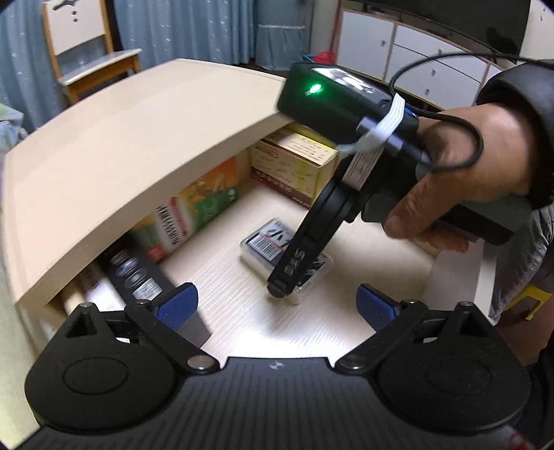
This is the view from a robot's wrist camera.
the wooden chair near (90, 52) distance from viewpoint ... 91.6 centimeters.
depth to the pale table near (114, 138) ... 23.7 centimeters.
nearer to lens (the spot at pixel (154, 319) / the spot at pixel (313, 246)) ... The spot at pixel (154, 319).
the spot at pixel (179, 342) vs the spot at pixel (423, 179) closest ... The spot at pixel (179, 342).
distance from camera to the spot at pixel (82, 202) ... 17.6 centimeters.
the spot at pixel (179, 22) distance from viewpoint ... 121.0 centimeters.
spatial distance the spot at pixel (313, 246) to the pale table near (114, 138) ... 24.8 centimeters.
